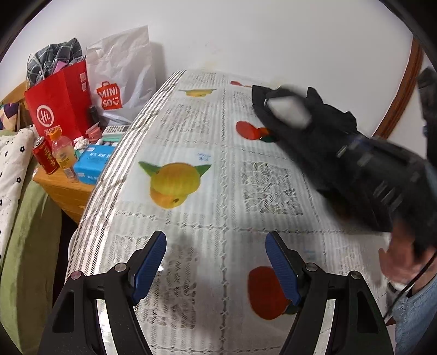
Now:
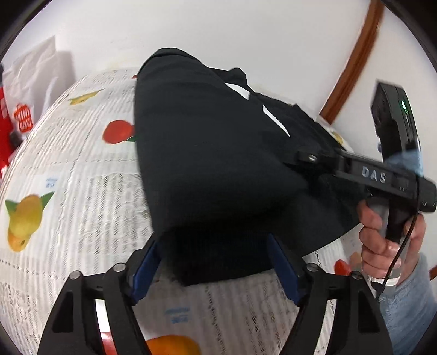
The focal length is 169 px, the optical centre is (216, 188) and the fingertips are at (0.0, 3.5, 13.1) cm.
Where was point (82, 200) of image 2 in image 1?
[239, 175]
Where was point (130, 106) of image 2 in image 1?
[248, 112]
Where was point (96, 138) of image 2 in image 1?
[231, 131]
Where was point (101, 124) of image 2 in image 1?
[230, 121]
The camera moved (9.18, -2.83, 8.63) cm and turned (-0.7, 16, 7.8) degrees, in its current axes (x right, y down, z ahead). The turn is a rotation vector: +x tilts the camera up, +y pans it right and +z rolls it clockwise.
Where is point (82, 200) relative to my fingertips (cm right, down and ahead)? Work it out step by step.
In image 1: (239, 175)
Lens distortion: too large to triangulate
Estimated depth ≈ 11.8 cm
Right of the camera ≈ -12.2 cm
Down from the camera ≈ 1.0 cm
Offset = (right, down, depth) - fingertips = (-12.2, 1.0, 11.8) - (0.0, 3.5, 13.1) = (-12.2, -2.5, -1.3) cm
Is that point where the fingertips would close? no
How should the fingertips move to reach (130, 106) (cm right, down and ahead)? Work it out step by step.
In image 1: (248, 112)
Lens distortion: too large to triangulate
Estimated depth ≈ 22.2 cm
Right of the camera ≈ -13.8 cm
Down from the camera ≈ -13.2 cm
Offset = (right, down, depth) - fingertips = (-13.8, -13.2, 22.2) - (0.0, 3.5, 13.1) = (-13.8, -16.7, 9.1) cm
Is that point where the fingertips would close? no
